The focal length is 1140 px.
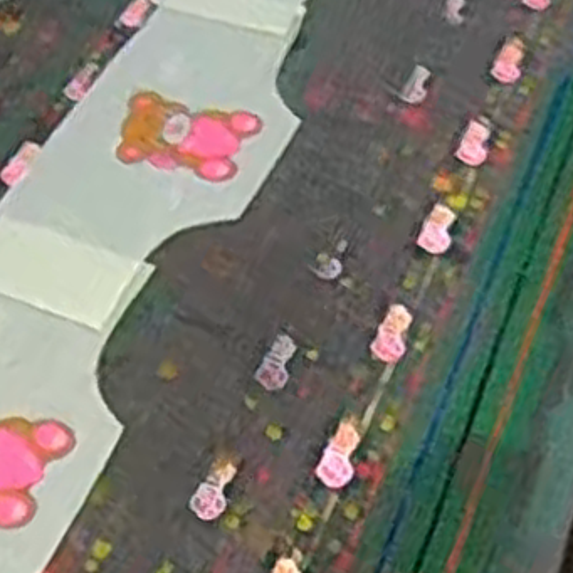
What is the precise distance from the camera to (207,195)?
0.68 meters

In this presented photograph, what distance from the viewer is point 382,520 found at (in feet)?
1.79

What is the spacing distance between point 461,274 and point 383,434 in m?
0.11

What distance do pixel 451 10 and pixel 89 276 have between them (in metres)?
0.31

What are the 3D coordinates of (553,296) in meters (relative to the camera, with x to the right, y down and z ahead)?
(0.148, 0.006, 0.632)

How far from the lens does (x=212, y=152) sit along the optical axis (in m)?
0.70

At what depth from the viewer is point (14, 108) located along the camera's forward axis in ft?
2.39

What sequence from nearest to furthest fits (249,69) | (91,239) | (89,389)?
(89,389) < (91,239) < (249,69)

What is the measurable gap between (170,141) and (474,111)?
191mm

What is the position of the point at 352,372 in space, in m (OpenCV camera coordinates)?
(0.034, 0.044, 0.594)

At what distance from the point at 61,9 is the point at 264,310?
302 mm

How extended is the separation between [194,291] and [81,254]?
0.234ft

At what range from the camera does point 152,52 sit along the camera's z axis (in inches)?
29.80

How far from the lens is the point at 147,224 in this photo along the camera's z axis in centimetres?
66.6

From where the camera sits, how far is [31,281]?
2.107 ft

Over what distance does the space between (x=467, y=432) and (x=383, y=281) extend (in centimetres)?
10.0

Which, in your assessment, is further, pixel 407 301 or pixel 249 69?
pixel 249 69

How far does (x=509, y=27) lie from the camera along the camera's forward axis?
0.74 meters

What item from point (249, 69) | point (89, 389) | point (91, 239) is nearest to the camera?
point (89, 389)

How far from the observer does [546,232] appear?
2.153ft

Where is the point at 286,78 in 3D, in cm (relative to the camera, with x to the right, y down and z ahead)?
(0.0, -13.4, 72.9)

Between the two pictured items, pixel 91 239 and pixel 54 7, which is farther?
pixel 54 7

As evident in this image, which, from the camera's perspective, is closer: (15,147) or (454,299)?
(454,299)
